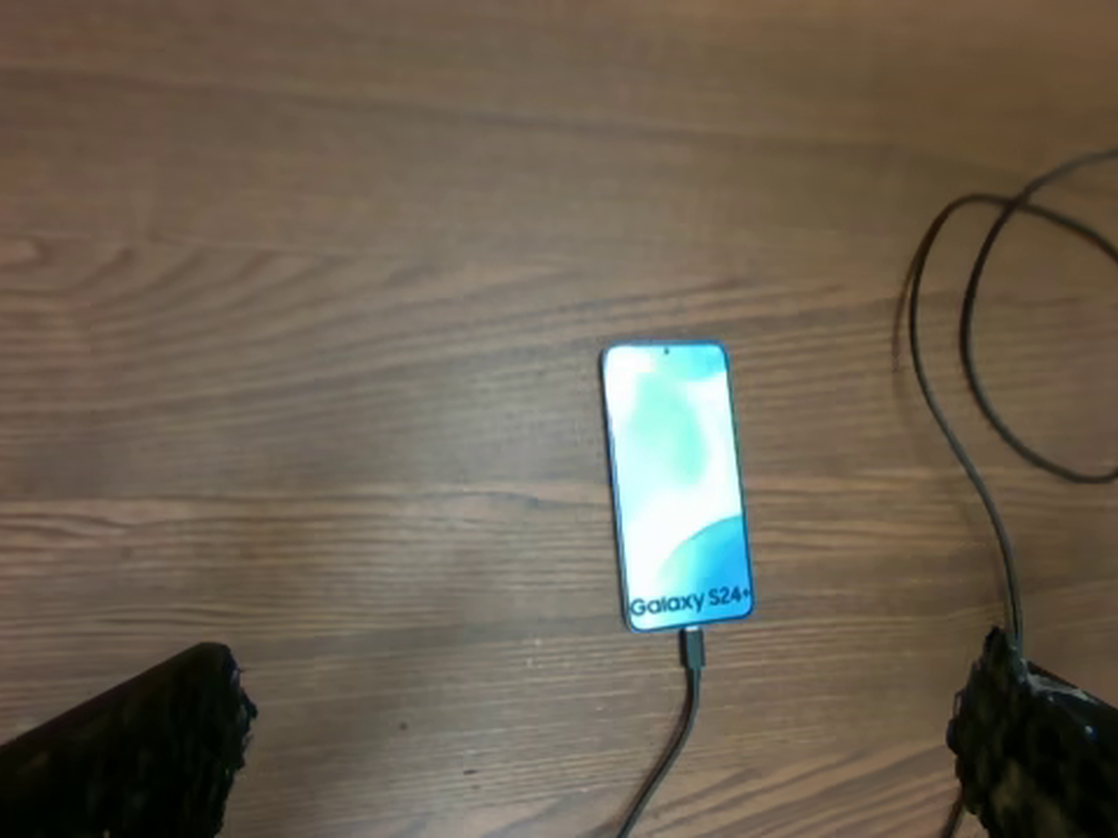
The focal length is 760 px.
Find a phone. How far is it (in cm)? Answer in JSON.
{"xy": [667, 382], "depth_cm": 42.8}
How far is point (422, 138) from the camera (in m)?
0.41
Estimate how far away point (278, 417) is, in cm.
37.5
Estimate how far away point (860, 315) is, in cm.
48.3
